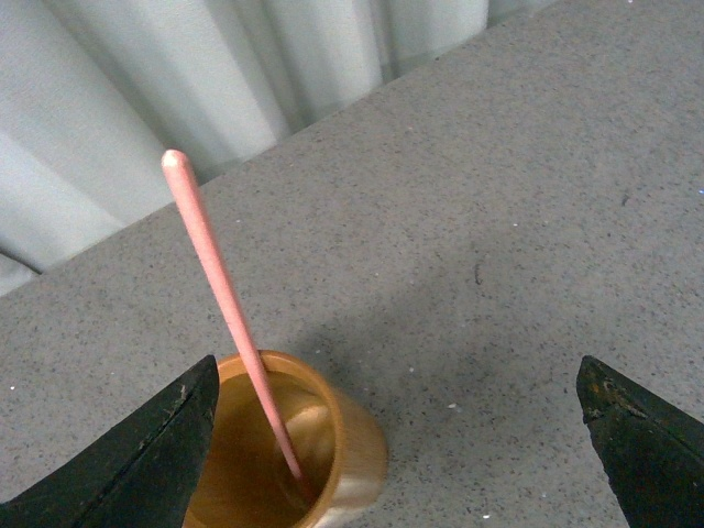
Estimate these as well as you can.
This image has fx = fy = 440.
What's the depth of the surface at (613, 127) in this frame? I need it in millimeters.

363

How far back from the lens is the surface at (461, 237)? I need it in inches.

13.6

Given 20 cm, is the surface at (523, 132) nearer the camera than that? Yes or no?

no

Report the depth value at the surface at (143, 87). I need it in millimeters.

364

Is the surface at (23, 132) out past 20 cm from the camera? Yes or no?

yes

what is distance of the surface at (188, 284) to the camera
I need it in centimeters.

37.6

